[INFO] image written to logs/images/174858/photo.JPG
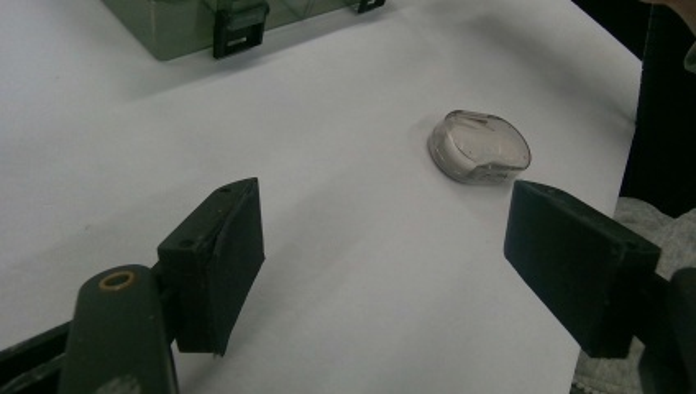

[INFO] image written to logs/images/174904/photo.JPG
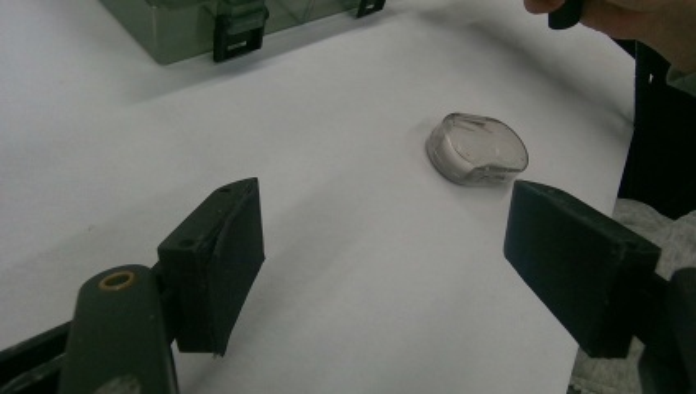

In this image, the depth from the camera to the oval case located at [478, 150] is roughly 20 centimeters.
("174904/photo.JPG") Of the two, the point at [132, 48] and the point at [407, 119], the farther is the point at [407, 119].
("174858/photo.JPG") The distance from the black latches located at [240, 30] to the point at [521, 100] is 22 centimeters.
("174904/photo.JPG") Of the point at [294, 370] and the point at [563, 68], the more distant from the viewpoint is the point at [563, 68].
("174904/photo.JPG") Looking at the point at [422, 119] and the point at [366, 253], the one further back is the point at [422, 119].
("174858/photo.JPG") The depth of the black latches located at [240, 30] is 17 centimeters.
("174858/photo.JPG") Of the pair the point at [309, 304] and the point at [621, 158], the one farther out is the point at [621, 158].
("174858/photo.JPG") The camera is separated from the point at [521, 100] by 28 centimeters.
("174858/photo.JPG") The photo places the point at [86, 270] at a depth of 11 centimeters.
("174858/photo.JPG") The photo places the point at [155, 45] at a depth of 16 centimeters.
